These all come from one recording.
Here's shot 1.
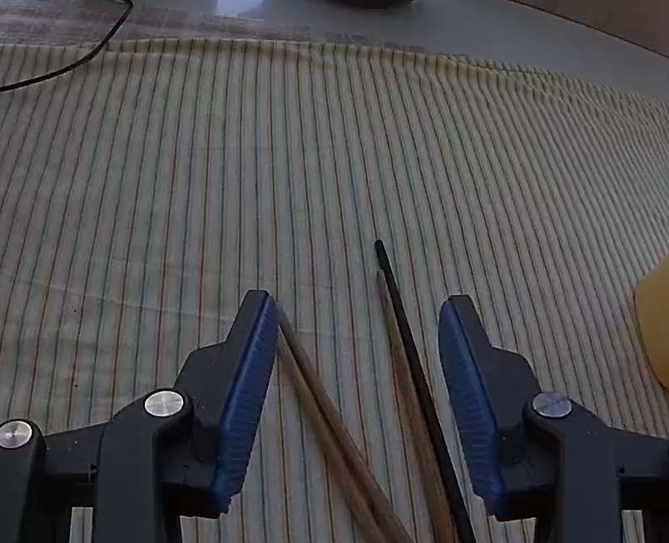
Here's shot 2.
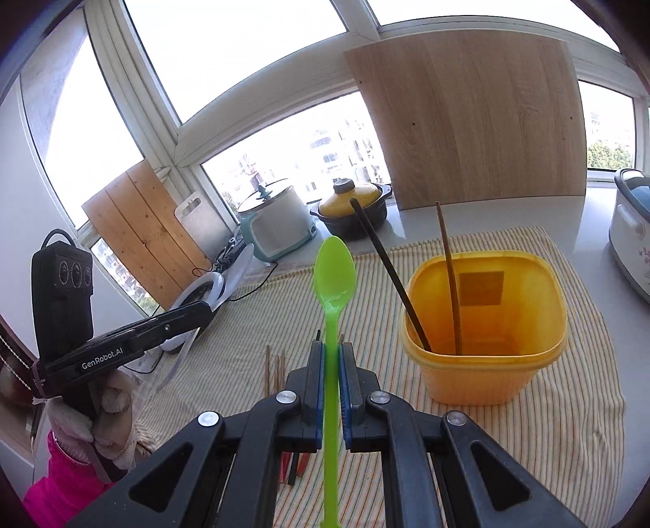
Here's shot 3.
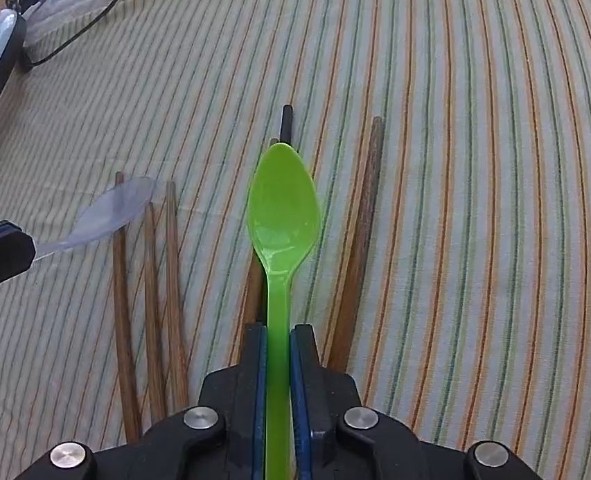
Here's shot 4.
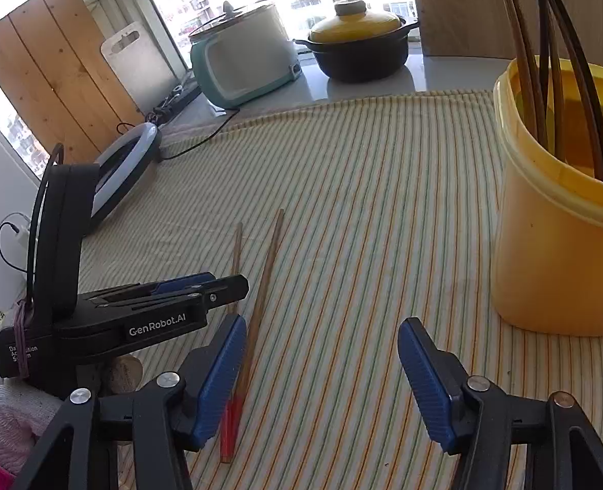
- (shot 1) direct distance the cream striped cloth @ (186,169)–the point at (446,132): 180 millimeters
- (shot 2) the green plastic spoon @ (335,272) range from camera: 137 millimeters
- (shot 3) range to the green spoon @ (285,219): 131 millimeters
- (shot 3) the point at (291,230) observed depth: 131 millimeters
